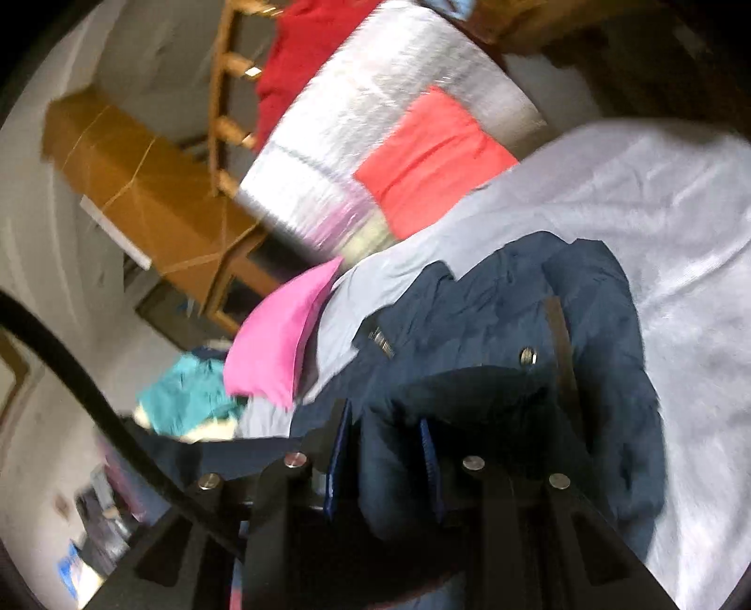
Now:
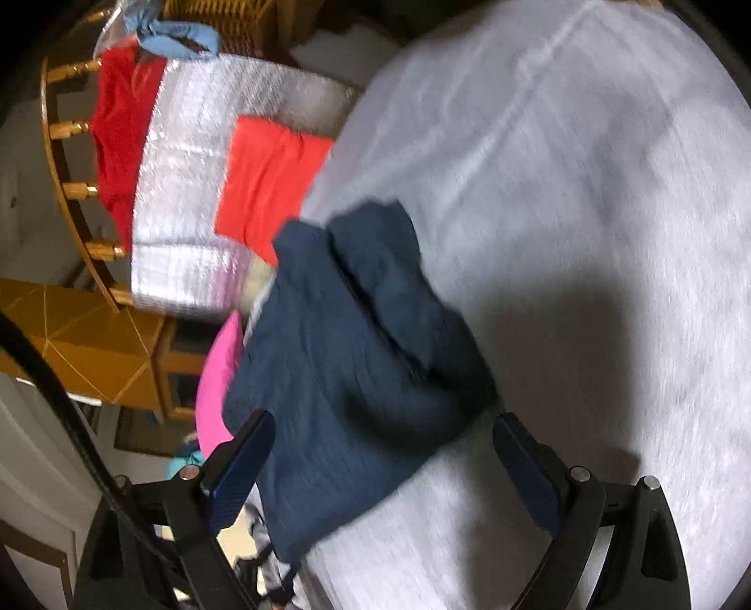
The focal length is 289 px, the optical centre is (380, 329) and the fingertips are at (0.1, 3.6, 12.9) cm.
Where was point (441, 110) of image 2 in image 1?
[673, 200]
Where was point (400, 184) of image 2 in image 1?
[617, 241]
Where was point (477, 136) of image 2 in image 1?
[703, 246]
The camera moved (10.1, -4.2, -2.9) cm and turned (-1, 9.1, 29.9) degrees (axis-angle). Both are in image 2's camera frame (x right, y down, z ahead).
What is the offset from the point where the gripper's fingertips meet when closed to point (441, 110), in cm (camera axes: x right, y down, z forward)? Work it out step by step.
Match in image 1: (673, 200)
Lens distortion: too large to triangulate
Estimated depth ≈ 20.0 cm
Right of the camera ≈ 5.6 cm
Down from the camera ≈ -19.8 cm
From the fingertips = (right, down, depth) − fingertips = (5.6, -19.8, 20.0) − (0.1, 3.6, 12.9) = (5.5, -23.4, 7.1) cm
Between the fingers? no
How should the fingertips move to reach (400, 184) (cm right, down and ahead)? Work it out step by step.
Match in image 1: (617, 241)
Lens distortion: too large to triangulate
Estimated depth ≈ 24.7 cm
Right of the camera ≈ 1.9 cm
Down from the camera ≈ -13.7 cm
From the fingertips = (right, down, depth) − fingertips = (1.9, -13.7, 24.7) − (0.1, 3.6, 12.9) = (1.8, -17.3, 11.8) cm
Between the fingers? no
